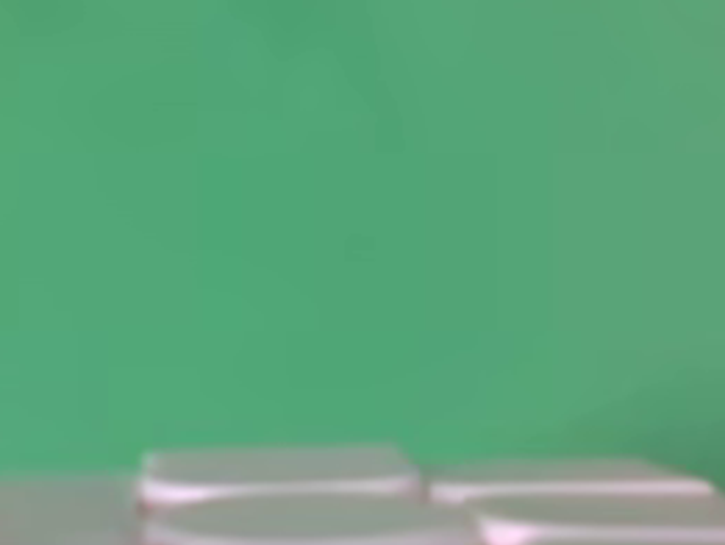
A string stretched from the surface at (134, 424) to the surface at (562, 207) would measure 100mm.
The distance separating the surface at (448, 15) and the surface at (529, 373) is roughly 79mm.
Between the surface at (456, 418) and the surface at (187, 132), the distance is 81mm.
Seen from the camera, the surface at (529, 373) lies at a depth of 349mm.
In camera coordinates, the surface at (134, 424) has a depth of 336mm.
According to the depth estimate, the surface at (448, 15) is 364mm from the camera.
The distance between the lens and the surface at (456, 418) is 346mm.
